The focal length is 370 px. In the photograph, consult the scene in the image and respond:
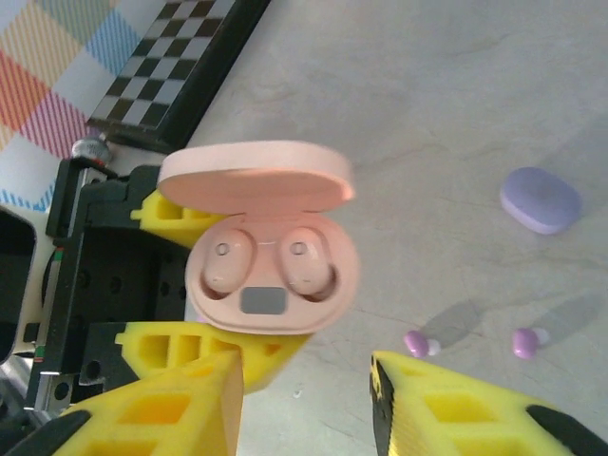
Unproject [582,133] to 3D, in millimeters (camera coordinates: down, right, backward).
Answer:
(-84, 248, -324)

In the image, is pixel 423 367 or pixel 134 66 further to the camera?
pixel 134 66

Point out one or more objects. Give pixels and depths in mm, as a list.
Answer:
- shut lilac case (541, 199): 289 mm

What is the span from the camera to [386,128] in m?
0.404

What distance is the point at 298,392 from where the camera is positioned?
0.327 metres

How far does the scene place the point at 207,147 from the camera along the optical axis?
10.0 centimetres

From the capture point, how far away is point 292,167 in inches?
3.71

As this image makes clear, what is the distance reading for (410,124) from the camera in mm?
395

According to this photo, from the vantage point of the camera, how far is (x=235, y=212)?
130 millimetres

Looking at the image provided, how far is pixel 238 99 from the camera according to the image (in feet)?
1.702

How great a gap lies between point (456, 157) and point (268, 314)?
30.7 cm

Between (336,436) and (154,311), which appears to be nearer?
(154,311)

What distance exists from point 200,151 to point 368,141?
332mm

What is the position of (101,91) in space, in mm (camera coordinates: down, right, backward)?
(-243, -349, -652)

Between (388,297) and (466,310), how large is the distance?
65 mm

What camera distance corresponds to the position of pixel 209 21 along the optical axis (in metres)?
0.553

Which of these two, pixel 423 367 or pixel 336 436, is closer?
pixel 423 367

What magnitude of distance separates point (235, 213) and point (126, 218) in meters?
0.041
